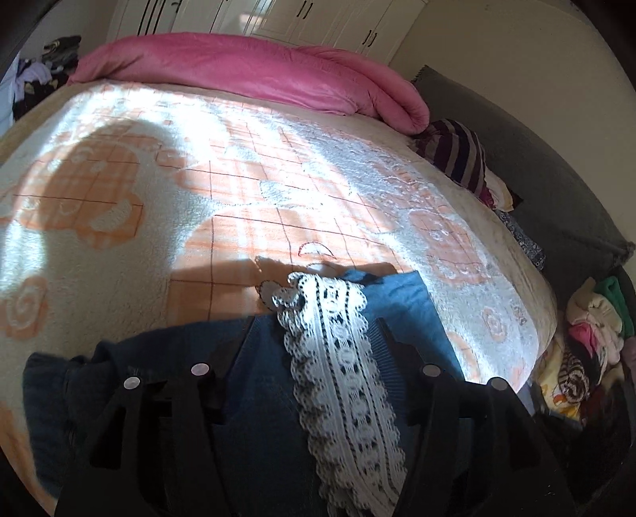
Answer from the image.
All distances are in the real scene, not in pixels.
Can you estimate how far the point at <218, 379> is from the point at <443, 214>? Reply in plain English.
Estimated: 558 mm.
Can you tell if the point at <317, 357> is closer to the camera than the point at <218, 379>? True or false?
False.
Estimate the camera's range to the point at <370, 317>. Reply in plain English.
Looks like 205 mm.
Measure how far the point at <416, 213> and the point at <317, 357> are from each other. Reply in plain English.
They're about 383 mm apart.
